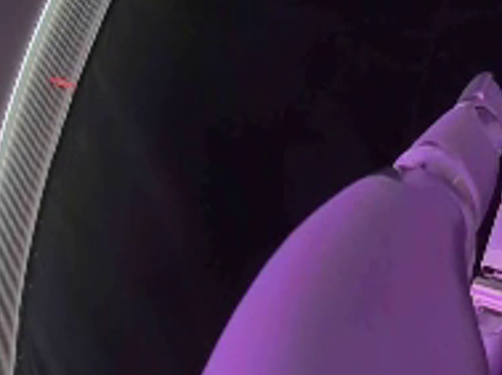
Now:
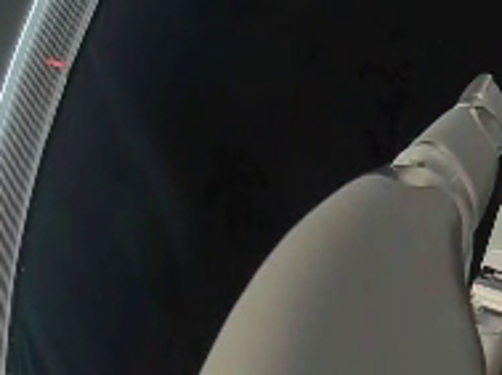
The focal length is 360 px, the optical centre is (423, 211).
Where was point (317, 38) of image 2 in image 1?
[318, 52]
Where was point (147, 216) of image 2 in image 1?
[150, 232]
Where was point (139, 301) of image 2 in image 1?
[143, 317]
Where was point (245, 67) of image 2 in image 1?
[247, 82]
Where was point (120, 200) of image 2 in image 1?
[123, 216]
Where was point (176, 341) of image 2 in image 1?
[180, 357]
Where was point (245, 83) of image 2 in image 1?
[247, 98]
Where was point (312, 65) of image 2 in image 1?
[313, 79]
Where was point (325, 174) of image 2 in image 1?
[328, 188]
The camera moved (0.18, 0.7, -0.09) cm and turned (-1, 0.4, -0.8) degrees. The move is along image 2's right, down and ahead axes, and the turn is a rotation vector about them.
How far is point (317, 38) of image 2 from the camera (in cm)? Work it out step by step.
Same point in image 1: (318, 52)
Lens distortion: too large to triangulate
Estimated depth ≈ 67.5 cm
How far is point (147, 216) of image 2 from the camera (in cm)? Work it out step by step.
Same point in image 1: (150, 232)
Lens distortion: too large to triangulate
Estimated depth ≈ 67.8 cm
